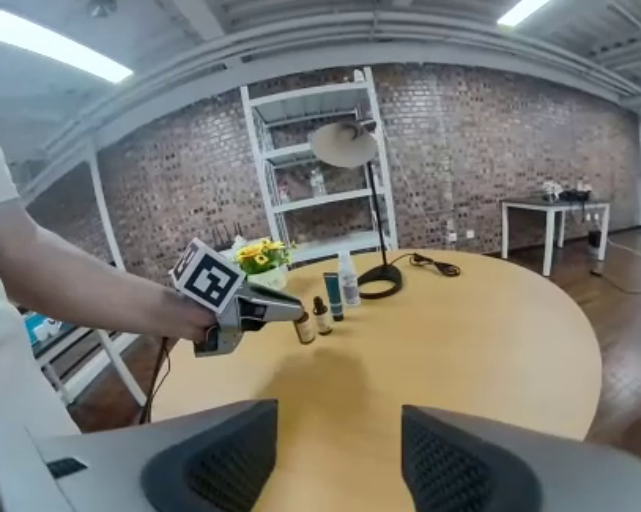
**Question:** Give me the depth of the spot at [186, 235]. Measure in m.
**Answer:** 2.631 m

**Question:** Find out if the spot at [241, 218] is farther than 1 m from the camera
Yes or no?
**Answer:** Yes

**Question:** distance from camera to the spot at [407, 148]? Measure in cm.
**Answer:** 238.5 cm

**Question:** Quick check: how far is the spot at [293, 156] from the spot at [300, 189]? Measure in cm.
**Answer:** 46.0 cm

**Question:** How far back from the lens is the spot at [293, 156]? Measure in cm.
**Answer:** 207.3 cm

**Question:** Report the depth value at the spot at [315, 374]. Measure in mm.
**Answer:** 362 mm

